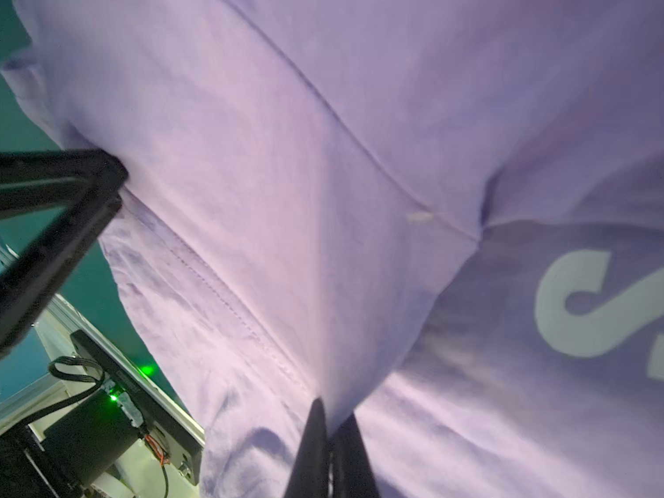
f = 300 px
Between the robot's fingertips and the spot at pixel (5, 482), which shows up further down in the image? In the image, the spot at pixel (5, 482) appears further down.
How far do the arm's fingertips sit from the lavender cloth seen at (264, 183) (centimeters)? Straight-line range from the fingertips to the lavender cloth seen at (264, 183): 7.0 cm.
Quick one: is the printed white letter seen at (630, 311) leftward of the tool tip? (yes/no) No
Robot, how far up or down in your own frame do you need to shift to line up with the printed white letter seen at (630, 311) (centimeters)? According to the wrist camera, the printed white letter seen at (630, 311) sits relative to the claw's center line at 4.7 cm up.
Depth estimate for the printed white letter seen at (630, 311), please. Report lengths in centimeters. The depth of the printed white letter seen at (630, 311) is 6.3 cm.
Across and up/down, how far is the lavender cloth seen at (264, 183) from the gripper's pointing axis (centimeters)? The sideways and vertical offset from the gripper's axis to the lavender cloth seen at (264, 183) is 1.6 cm left and 6.4 cm up.
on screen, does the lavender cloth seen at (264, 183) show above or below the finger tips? The lavender cloth seen at (264, 183) appears above the finger tips in the photo.
